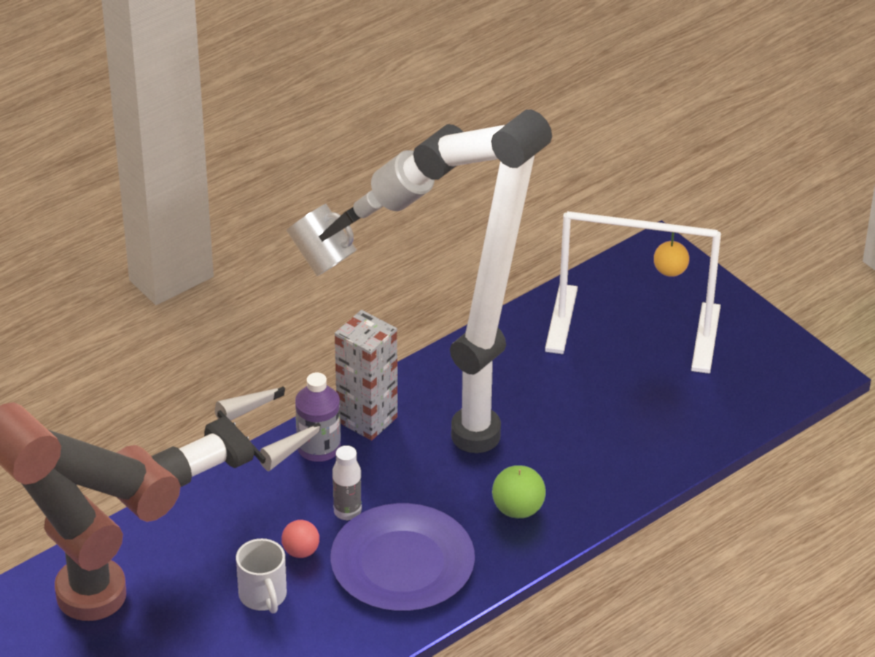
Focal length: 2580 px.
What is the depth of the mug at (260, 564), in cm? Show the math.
Actual span ≈ 10.5 cm
Edges: (259, 539), (263, 609)
Span in pixels = √((263 − 259)² + (609 − 539)²) = 70 px
Distance = focal length × actual span ÷ span in pixels = 2580 × 10.5 ÷ 70 = 387.0 cm
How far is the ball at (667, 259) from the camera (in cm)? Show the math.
Actual span ≈ 5.5 cm
Edges: (654, 259), (688, 259)
Span in pixels = 688 − 654 = 34 px
Distance = focal length × actual span ÷ span in pixels = 2580 × 5.5 ÷ 34 = 417.4 cm
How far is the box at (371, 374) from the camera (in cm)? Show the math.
Actual span ≈ 9.6 cm
Edges: (335, 374), (397, 374)
Span in pixels = 397 − 335 = 62 px
Distance = focal length × actual span ÷ span in pixels = 2580 × 9.6 ÷ 62 = 399.5 cm
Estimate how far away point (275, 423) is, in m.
5.103
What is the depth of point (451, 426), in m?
4.078
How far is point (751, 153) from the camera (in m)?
5.741
